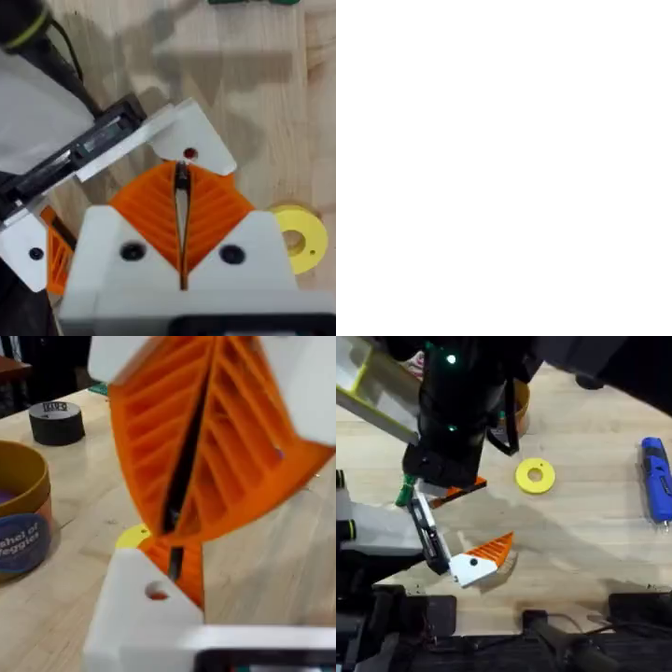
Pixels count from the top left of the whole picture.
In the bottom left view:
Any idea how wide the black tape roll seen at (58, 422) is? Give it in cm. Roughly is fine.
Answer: 9
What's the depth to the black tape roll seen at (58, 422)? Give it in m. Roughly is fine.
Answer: 0.57
